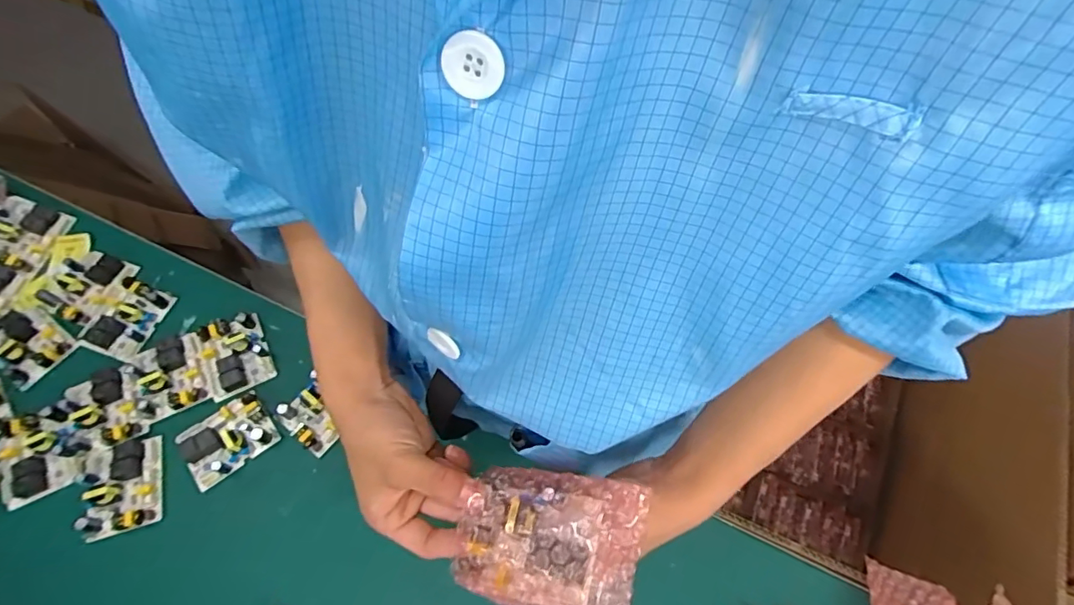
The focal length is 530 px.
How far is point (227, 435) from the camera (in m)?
0.494
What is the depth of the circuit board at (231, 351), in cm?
54.7
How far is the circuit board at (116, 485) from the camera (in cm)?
48.9
